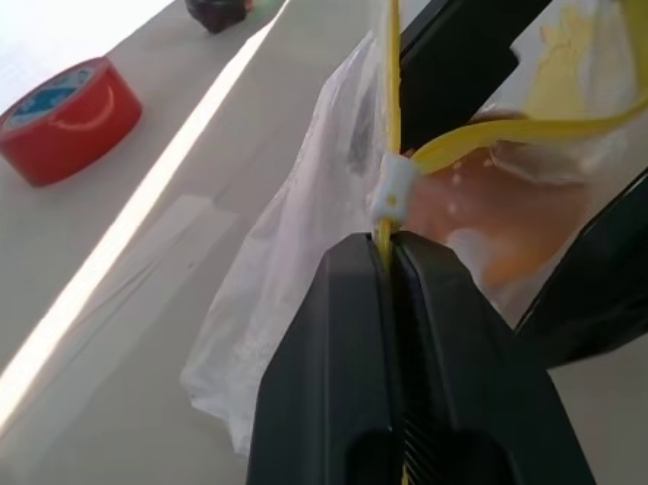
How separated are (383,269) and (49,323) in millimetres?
287

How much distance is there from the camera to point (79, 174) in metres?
0.465

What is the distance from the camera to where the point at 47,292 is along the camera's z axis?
0.344 meters

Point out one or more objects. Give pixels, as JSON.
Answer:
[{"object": "clear plastic bag", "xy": [296, 231]}]

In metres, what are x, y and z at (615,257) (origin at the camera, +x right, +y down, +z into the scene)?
(0.047, 0.003, 0.095)

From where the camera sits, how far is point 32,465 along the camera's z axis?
0.785 feet

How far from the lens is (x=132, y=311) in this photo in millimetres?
288

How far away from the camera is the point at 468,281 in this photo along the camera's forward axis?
76 millimetres

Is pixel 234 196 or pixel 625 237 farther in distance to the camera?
pixel 234 196

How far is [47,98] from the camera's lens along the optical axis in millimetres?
490

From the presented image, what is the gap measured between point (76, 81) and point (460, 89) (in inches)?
16.96

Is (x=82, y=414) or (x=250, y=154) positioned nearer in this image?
(x=82, y=414)

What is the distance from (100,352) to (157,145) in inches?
8.08

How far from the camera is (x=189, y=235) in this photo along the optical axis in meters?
0.317

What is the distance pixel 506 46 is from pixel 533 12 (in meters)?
0.010

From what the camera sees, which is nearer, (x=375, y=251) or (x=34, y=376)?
(x=375, y=251)

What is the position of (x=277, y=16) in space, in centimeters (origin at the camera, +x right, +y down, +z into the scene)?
(-4.4, -21.2, 53.5)

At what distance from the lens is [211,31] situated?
1.928 feet
